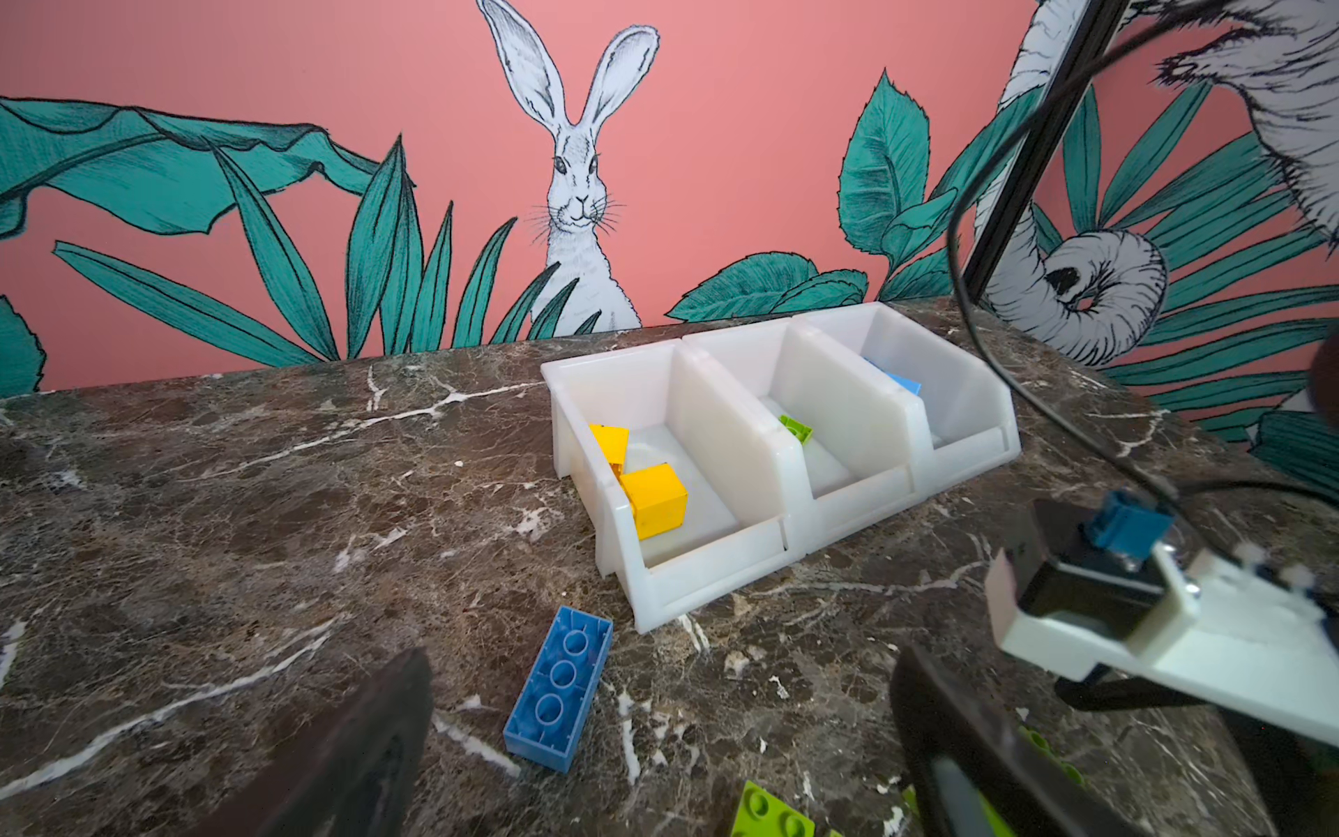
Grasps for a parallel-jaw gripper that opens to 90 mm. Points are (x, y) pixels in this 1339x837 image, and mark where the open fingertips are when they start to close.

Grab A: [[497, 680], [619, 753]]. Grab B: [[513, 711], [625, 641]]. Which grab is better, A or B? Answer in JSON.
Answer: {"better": "A", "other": "blocked"}

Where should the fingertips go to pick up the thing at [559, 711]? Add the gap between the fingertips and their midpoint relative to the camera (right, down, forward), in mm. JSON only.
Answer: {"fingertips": [[517, 675], [613, 711]], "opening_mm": 54, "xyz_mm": [-48, 142, 246]}

